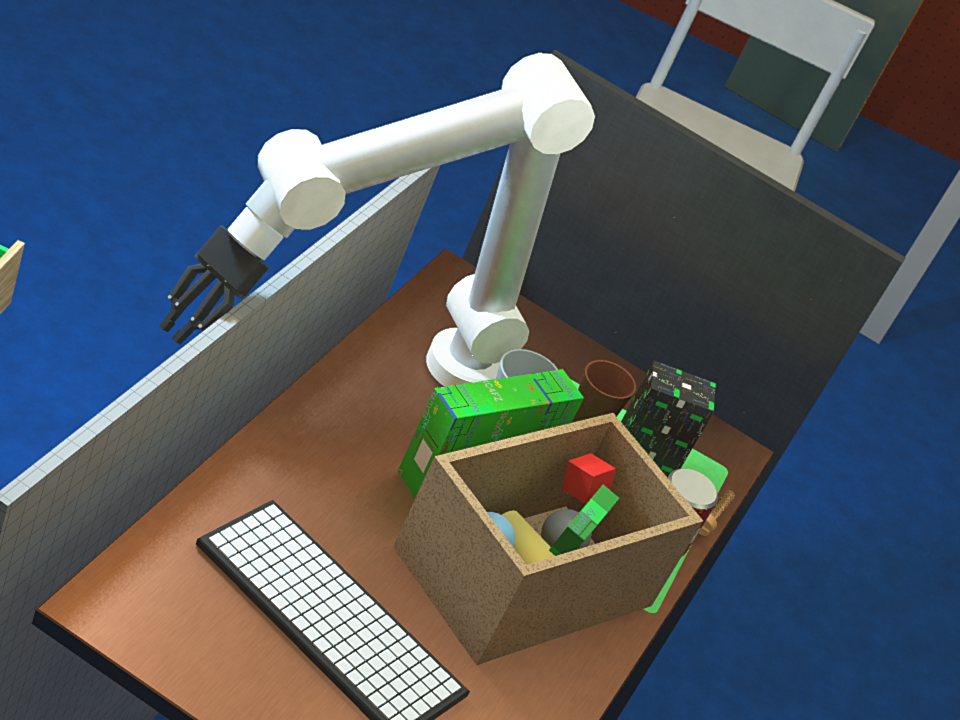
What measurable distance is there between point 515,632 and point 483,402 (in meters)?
0.31

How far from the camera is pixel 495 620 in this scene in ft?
7.28

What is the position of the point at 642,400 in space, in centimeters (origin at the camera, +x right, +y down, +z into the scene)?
(22.5, 5.6, 254.1)

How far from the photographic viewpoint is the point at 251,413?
2678 mm

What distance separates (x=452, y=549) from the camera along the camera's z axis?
2263 millimetres

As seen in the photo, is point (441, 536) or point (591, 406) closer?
point (441, 536)

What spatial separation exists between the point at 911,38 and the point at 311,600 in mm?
3944

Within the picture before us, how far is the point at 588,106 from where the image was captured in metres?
2.32

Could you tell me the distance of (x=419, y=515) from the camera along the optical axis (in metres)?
2.31

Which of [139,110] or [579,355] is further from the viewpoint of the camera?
[139,110]

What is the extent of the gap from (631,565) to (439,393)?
33.0 centimetres

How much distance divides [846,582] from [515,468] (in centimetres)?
193.7

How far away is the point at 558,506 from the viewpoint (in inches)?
99.11

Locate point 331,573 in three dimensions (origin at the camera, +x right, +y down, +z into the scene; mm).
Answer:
(-183, 264, 2271)

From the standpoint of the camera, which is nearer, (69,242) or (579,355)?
(579,355)

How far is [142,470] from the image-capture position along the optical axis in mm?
2374

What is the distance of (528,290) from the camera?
10.017 feet
